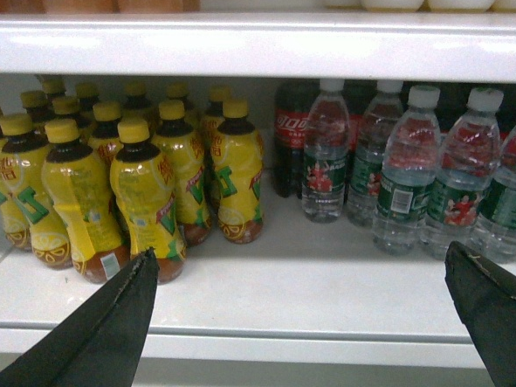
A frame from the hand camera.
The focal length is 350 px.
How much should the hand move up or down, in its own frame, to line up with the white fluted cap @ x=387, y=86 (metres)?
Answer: 0.047 down
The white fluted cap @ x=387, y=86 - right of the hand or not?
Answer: Yes.
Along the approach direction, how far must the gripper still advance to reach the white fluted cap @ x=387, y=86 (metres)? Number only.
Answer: 0.369
